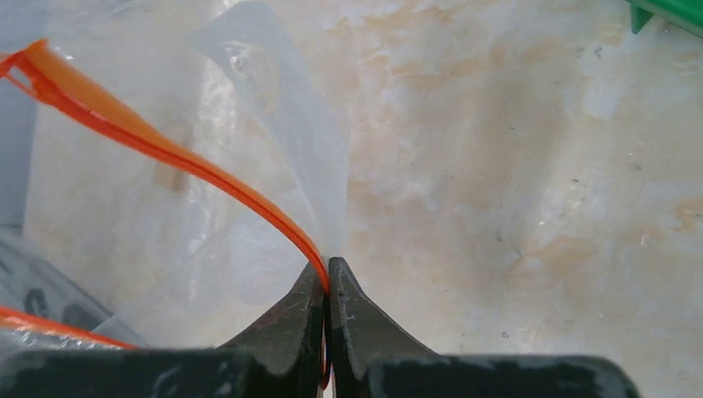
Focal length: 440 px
1. I need to know if the spot at pixel (358, 294) is closer than 20 centimetres to the camera.
yes
2. From the camera's point of view, is the spot at pixel (442, 270) or the spot at pixel (564, 263) farther away?
the spot at pixel (442, 270)
3. Which sits in front relative to the camera, the spot at pixel (54, 175) or the spot at pixel (168, 221)?
the spot at pixel (168, 221)
4. Find the distance between the spot at pixel (54, 175) and the spot at pixel (564, 263). Roughly is fine.
about 49 centimetres
